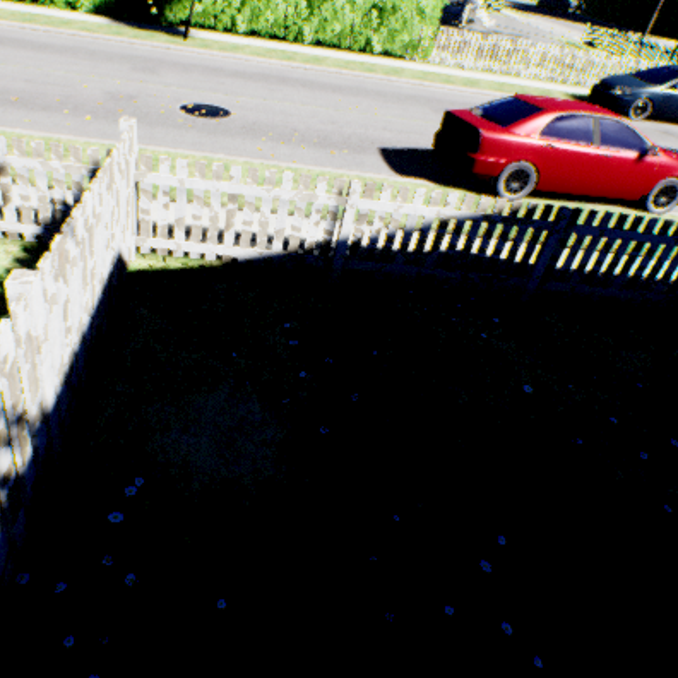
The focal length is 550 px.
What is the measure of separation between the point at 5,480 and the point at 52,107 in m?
9.53

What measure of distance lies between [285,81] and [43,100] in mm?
6864

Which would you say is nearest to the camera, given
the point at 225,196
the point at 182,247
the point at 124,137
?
the point at 124,137

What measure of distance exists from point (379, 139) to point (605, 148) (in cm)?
439

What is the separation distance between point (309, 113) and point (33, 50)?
24.6ft

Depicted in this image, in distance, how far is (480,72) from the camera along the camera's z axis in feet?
67.3

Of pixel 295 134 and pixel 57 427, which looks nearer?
pixel 57 427

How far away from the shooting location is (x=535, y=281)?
7.16 m

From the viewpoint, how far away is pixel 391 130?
12.6 m

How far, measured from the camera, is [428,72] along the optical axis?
1880 cm

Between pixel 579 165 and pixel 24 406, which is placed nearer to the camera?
pixel 24 406

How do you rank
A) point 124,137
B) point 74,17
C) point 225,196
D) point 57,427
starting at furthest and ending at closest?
point 74,17
point 225,196
point 124,137
point 57,427

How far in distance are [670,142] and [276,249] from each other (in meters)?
15.0

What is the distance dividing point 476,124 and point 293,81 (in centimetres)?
753

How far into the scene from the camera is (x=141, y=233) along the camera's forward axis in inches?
242

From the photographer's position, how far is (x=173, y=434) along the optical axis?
4428 mm

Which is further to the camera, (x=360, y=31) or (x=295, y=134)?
(x=360, y=31)

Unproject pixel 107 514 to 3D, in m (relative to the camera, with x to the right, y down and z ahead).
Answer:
(-1.62, 1.21, 3.75)

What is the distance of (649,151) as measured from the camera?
9.95 metres

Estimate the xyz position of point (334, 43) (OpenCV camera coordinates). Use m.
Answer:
(-0.21, -11.03, 19.72)

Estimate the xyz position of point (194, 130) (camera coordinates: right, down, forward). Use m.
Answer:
(-2.87, -4.10, 10.24)

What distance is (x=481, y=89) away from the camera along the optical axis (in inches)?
703

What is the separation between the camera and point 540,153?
9.49 meters
